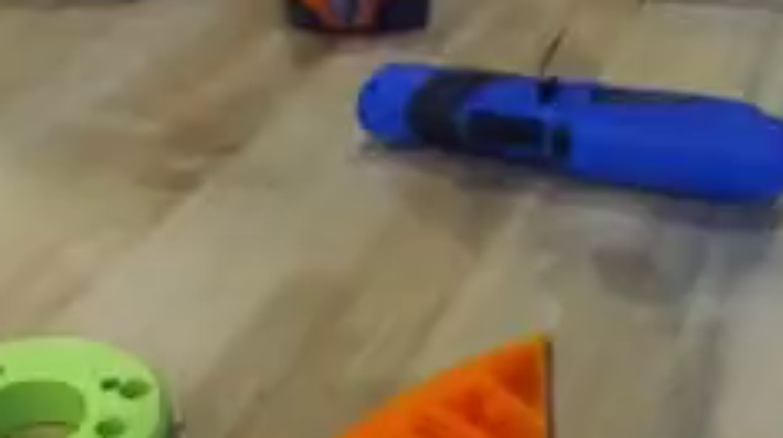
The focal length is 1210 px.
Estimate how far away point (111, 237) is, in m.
0.510
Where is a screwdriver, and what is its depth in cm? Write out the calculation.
Pixel: (678, 144)
Endpoints: (593, 179), (606, 87)
Span in the image = √((606 - 593)² + (179 - 87)²) = 93 px
Real span ≈ 4.2 cm
Depth = focal length × real span / span in the image = 1210 × 4.2 / 93 = 54.6 cm
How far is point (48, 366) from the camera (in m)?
0.408
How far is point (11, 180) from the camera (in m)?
0.540
